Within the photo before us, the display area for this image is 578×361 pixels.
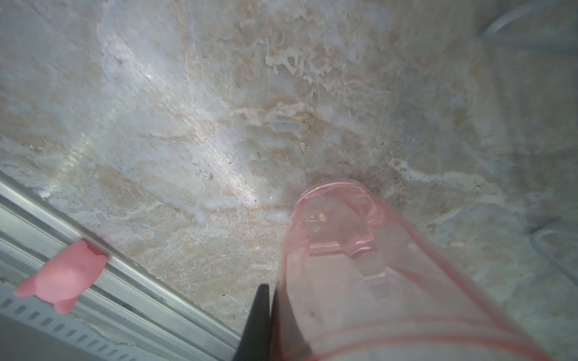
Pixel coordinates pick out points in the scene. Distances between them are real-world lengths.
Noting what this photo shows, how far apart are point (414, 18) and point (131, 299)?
0.871 feet

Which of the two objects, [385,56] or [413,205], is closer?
[385,56]

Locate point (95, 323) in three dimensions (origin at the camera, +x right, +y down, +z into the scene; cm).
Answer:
(-16.3, 12.3, 18.5)

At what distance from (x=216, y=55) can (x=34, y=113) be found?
103 millimetres

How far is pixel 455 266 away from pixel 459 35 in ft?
0.527

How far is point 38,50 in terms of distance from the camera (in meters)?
0.096

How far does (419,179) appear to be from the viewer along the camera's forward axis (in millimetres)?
130

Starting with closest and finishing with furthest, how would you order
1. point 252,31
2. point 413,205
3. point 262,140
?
point 252,31, point 262,140, point 413,205

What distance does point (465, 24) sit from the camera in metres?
0.094

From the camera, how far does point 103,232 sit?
14.4cm

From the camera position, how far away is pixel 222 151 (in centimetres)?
11.9

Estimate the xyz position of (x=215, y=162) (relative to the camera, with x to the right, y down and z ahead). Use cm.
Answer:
(-3.5, -1.0, 12.2)

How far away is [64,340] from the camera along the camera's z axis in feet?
0.647

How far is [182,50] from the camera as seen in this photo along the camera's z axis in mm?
97

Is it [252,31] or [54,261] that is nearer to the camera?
[252,31]

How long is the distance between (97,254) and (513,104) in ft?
0.912

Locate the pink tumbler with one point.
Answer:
(390, 281)

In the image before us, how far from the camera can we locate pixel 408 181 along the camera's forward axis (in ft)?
0.428
